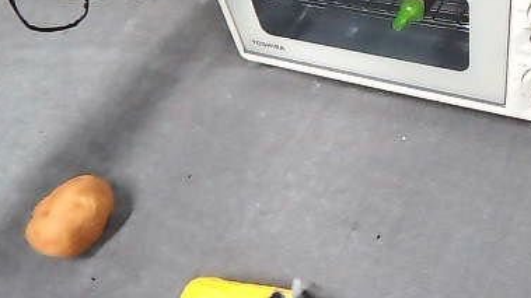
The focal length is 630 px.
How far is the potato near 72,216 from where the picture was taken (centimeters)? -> 60.3 centimeters.
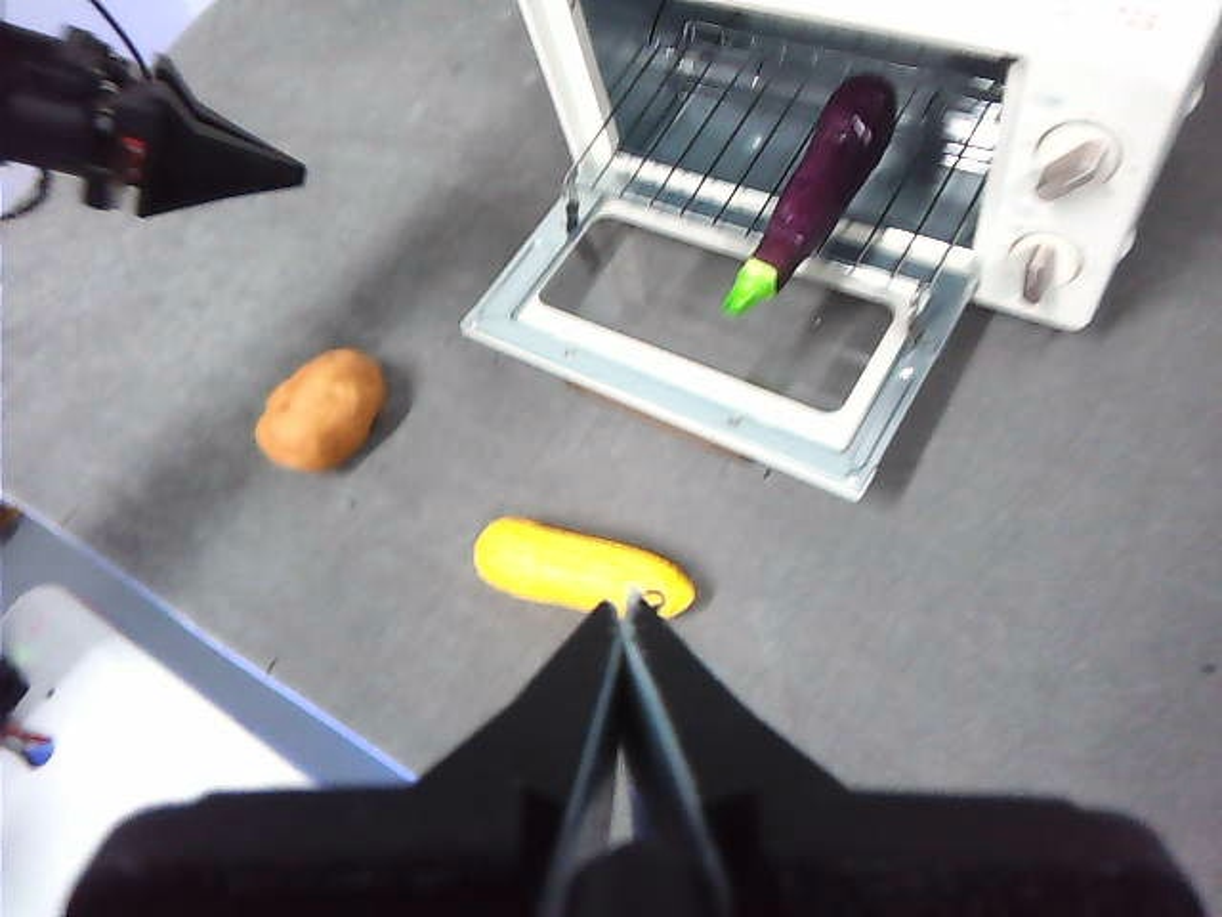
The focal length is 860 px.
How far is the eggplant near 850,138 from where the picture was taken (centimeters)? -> 48.3 centimeters.
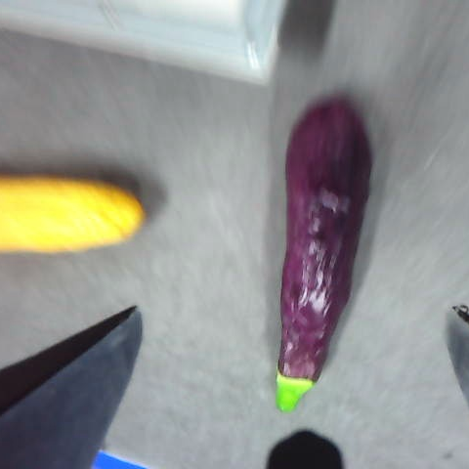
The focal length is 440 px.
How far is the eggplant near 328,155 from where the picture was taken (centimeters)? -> 21.6 centimeters.
